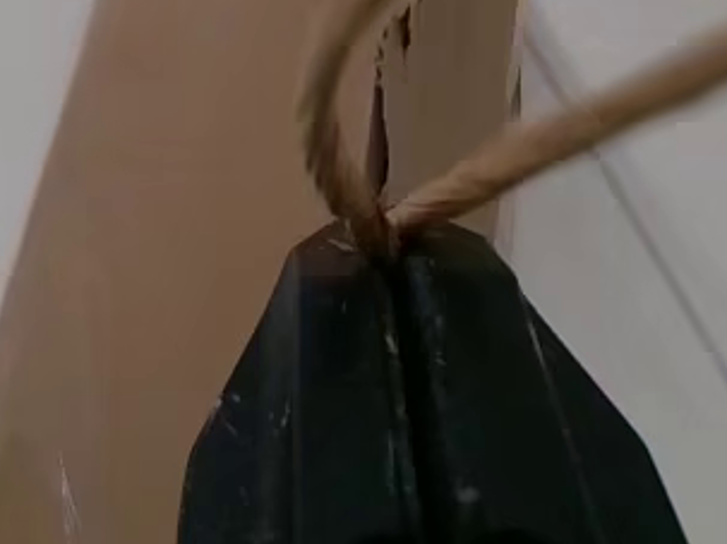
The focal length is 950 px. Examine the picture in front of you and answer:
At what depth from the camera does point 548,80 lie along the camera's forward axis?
0.266 metres

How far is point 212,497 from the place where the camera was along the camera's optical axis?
66mm

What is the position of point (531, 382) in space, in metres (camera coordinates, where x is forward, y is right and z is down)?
(0.071, 0.012, 0.008)

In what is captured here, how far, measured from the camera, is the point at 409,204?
0.290ft

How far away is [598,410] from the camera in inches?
2.81

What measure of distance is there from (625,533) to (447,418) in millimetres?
13

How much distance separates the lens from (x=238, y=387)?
72 mm

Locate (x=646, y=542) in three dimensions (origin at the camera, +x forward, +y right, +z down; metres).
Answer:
(0.065, 0.018, 0.017)

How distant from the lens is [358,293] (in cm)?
7.6

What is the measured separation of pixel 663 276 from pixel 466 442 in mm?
213

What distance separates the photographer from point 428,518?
66 mm

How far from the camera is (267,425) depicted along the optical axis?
0.223 ft

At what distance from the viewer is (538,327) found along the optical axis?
0.075m

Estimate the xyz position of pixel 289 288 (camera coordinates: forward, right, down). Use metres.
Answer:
(0.077, -0.006, 0.001)
